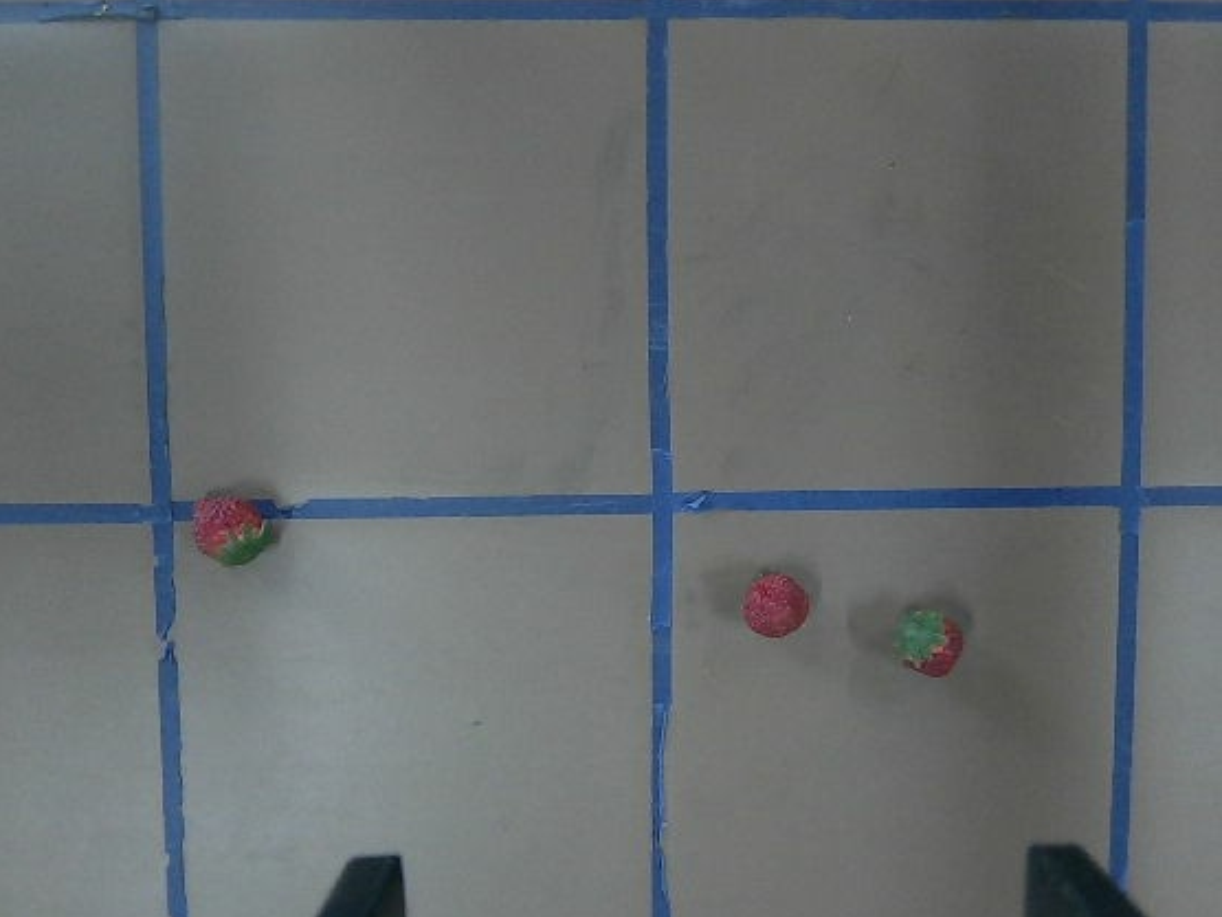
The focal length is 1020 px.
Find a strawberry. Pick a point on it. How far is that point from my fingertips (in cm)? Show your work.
Where the fingertips would meet: pixel (709, 874), depth ≈ 16.0 cm
Strawberry: pixel (229, 526), depth ≈ 47.1 cm
Forward = object depth − fingertip depth = 47.1 − 16.0 = 31.1 cm
Right of the fingertips ≈ -19.8 cm
Down from the fingertips ≈ -4.9 cm
Total distance = √(forward² + right² + down²) = √(31.1² + (-19.8)² + (-4.9)²) = 37.2 cm
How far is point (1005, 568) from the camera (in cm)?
51.3
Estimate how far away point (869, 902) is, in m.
0.523
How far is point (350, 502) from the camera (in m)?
0.499
